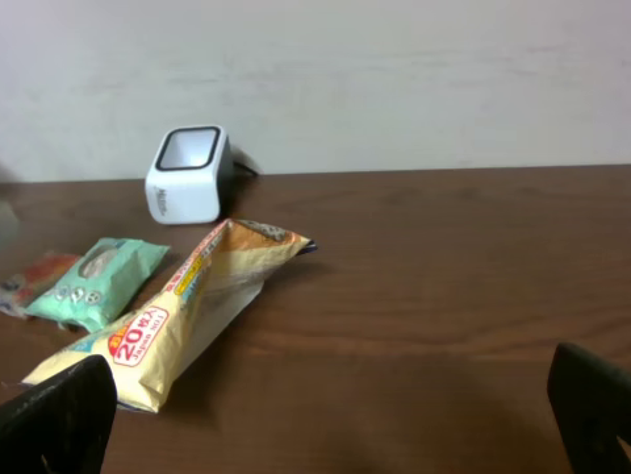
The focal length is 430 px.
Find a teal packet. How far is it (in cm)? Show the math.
Position in the image: (86, 298)
Edge pixels: (60, 323), (147, 243)
Apparent span = √((147 - 60)² + (323 - 243)²) = 118 px
True span ≈ 10.1 cm
Distance from the camera = focal length × true span / apparent span = 430 × 10.1 / 118 = 36.8 cm
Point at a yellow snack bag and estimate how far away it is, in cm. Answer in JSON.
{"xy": [157, 340], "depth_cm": 24.8}
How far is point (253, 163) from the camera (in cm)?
63.3
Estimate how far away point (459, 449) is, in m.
0.250
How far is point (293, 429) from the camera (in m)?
0.272
